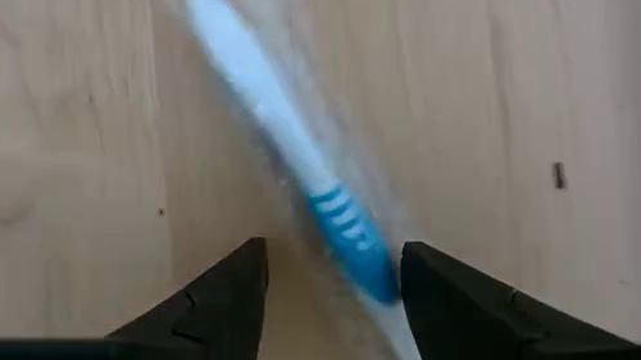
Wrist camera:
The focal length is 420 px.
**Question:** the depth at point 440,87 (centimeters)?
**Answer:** 12 centimeters.

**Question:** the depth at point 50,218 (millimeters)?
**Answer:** 96 millimeters.

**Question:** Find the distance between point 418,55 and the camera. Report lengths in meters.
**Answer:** 0.12 meters.

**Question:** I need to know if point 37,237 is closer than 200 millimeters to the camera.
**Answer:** Yes.

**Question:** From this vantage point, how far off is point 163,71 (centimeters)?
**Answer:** 10 centimeters.

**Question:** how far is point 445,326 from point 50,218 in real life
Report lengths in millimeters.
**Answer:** 93 millimeters.

